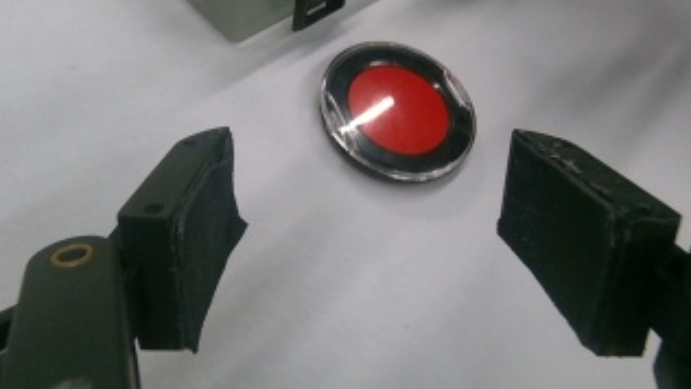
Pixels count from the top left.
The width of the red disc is 3.9 centimetres.
